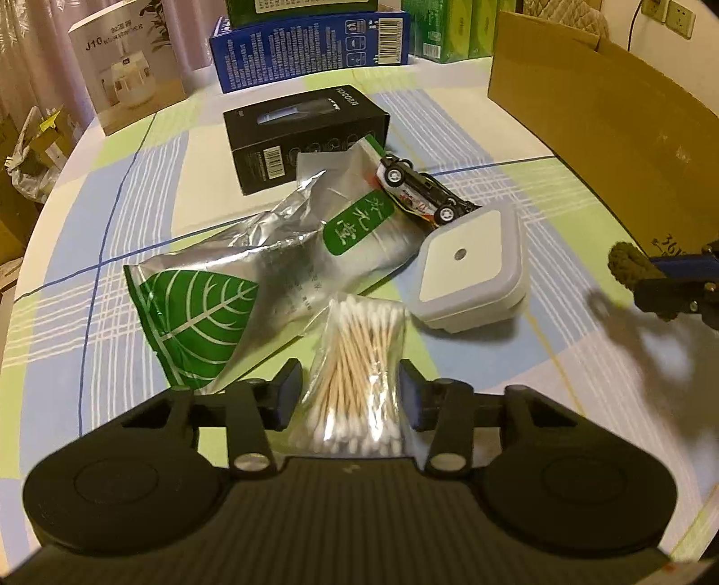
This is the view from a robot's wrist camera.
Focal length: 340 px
distance camera the white night-light plug at (467, 265)
About 158 mm.
distance camera the foil pouch at (251, 279)
About 159 mm.
distance camera point (222, 92)
About 392 mm.
distance camera point (445, 321)
About 166 mm.
distance camera point (117, 114)
About 342 mm.
distance camera point (607, 402)
About 149 mm.
